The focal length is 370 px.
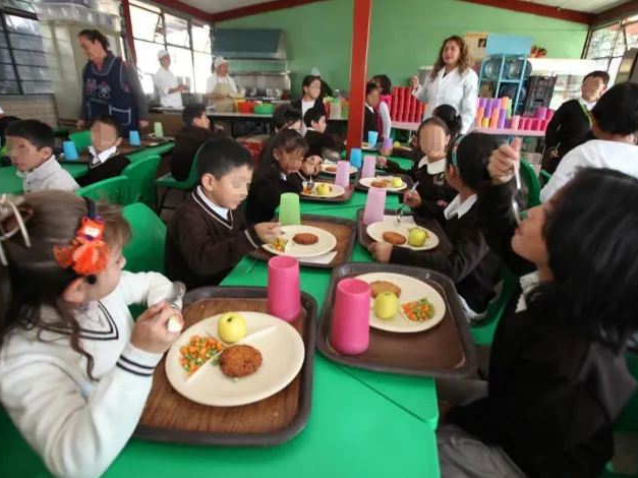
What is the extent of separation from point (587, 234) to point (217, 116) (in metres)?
6.32

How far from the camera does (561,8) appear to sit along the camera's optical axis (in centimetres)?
702

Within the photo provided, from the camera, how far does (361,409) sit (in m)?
0.71

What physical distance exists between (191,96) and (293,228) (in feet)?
20.1

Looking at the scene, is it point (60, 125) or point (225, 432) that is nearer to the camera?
point (225, 432)

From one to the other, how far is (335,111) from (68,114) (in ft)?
12.6

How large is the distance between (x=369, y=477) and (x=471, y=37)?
6.87m

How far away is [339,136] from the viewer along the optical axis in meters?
4.12

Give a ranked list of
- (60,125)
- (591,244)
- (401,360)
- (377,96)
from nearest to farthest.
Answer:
(591,244) → (401,360) → (377,96) → (60,125)

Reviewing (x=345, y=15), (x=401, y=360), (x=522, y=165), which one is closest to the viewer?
(x=401, y=360)

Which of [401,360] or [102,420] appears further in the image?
[401,360]

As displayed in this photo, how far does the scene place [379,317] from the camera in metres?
0.97

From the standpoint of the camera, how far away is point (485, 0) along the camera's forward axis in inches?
281

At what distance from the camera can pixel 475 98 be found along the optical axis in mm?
3476

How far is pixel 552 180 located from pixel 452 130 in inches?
36.0

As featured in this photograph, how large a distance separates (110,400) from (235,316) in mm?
324

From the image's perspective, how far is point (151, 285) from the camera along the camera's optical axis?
1105 mm

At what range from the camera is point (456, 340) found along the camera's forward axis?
0.90m

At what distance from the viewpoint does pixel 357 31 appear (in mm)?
2519

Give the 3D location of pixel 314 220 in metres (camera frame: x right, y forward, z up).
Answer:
(-0.02, 1.69, 0.09)

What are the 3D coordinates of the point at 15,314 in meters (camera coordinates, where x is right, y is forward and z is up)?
(-0.53, 0.65, -0.13)

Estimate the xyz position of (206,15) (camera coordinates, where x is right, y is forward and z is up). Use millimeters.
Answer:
(-2417, 7911, 4784)

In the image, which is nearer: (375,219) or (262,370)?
(262,370)
